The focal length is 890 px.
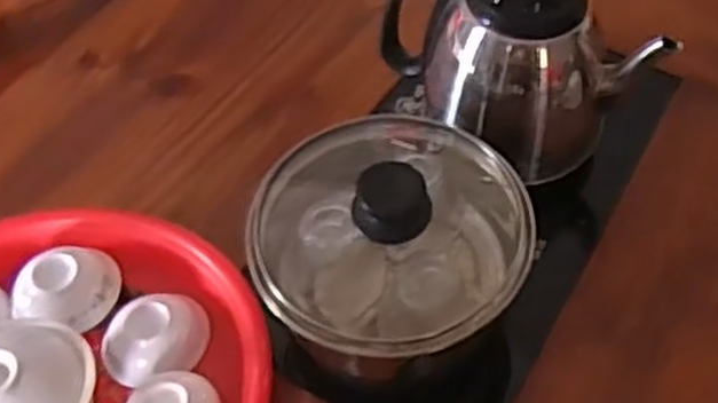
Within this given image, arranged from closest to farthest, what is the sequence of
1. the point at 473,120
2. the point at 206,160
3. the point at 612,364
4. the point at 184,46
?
the point at 612,364
the point at 473,120
the point at 206,160
the point at 184,46

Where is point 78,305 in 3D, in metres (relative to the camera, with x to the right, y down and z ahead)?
(-0.165, 0.061, 0.580)

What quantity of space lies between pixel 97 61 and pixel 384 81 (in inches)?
8.77

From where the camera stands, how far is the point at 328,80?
2.325ft

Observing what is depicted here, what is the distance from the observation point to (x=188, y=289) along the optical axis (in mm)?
598

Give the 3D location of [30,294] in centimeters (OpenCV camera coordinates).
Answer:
(-19.4, 5.5, 58.6)

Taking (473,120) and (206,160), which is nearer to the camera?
(473,120)

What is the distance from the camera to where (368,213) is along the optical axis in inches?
19.81

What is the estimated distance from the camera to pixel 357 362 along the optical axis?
1.830 feet

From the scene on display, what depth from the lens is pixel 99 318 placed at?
586 mm

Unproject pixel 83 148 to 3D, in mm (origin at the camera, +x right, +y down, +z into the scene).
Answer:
(-195, -40, 687)

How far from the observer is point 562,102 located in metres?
0.591

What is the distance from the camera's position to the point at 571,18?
55.7cm

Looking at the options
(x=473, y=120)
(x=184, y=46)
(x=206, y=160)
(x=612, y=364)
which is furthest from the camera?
(x=184, y=46)

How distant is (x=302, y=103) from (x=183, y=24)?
0.134 metres

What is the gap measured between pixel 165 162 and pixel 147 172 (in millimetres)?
14

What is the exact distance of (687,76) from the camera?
27.27 inches

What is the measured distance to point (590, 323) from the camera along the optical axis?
0.568 meters

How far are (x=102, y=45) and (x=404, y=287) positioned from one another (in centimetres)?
37.2

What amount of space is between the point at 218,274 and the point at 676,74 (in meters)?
0.391

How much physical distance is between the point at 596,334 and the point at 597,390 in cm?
3.8

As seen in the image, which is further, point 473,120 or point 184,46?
point 184,46
